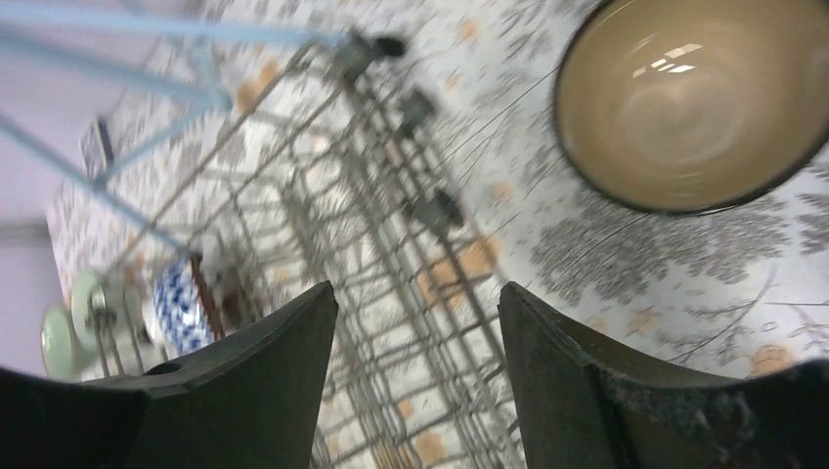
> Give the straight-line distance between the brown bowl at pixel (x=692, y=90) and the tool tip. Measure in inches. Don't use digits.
eight inches
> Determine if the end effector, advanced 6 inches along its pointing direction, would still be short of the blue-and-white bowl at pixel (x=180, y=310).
no
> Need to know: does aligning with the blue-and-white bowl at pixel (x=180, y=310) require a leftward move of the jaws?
yes
